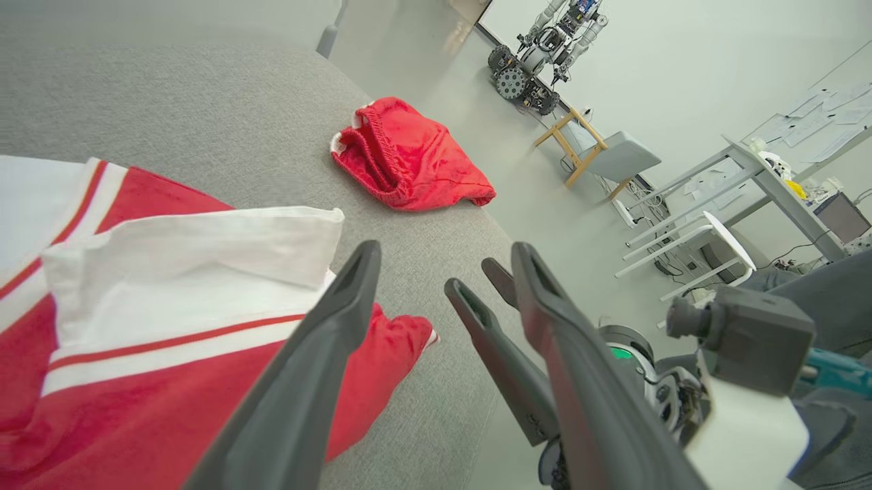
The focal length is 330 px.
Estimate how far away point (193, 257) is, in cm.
16.4
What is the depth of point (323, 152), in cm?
31.9
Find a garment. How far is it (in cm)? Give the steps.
Position in the image: (398, 169)
Opposite edges: (355, 113), (455, 203)
Size in the image = √((455 - 355)² + (203 - 113)²) = 135 px
Physical size ≈ 14.2 cm
Distance from the camera = focal length · physical size / size in the image = 330 · 14.2 / 135 = 34.7 cm
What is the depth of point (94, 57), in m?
0.239
